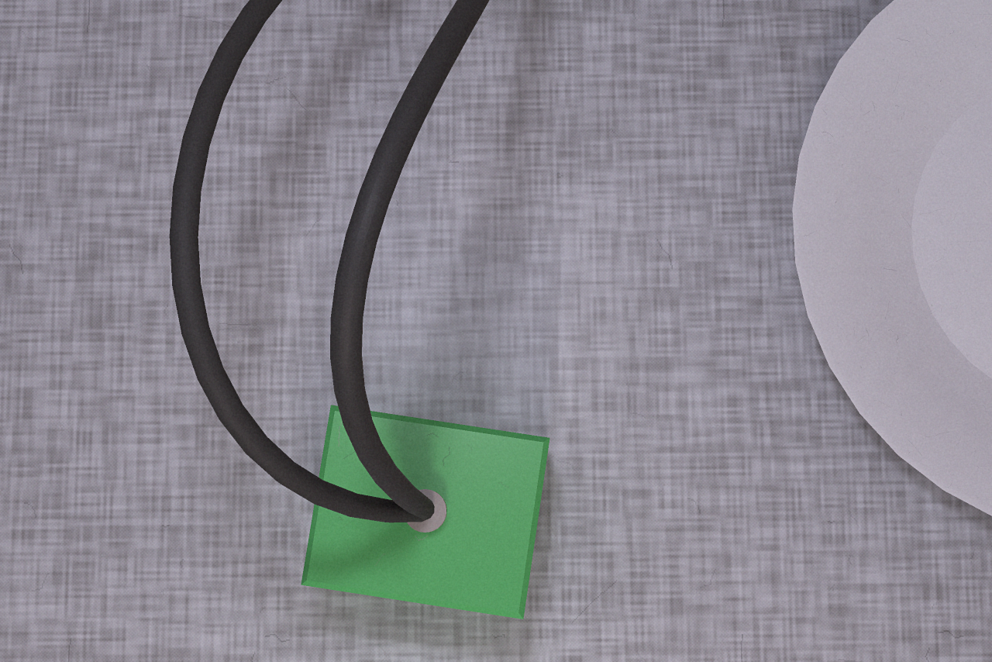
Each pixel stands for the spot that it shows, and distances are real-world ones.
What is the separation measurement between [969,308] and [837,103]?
0.095 meters

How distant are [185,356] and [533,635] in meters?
0.173

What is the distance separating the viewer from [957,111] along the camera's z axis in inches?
22.85

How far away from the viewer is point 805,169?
1.831 feet

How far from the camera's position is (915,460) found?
0.543m

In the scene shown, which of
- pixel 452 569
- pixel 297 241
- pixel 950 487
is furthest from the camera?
pixel 297 241

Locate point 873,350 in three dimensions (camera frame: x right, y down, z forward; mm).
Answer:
(143, 7, 557)

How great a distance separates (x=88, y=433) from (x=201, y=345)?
200mm

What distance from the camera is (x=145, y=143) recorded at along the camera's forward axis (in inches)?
23.11

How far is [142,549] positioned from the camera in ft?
1.856

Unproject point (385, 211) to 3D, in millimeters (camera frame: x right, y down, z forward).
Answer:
(-27, -29, 361)

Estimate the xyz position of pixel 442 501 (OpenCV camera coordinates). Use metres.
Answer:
(-0.018, 0.059, 0.505)

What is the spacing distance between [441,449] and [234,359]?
109mm

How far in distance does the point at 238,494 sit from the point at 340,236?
0.355ft

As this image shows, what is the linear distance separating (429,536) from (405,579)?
0.017 metres

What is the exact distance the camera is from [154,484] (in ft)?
1.867

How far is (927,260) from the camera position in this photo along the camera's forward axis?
57.3cm

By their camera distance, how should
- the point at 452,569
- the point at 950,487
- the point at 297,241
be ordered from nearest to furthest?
the point at 452,569, the point at 950,487, the point at 297,241

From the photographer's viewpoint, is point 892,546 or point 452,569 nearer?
point 452,569

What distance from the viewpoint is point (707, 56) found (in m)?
0.589

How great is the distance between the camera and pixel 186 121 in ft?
1.929

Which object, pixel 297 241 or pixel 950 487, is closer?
pixel 950 487
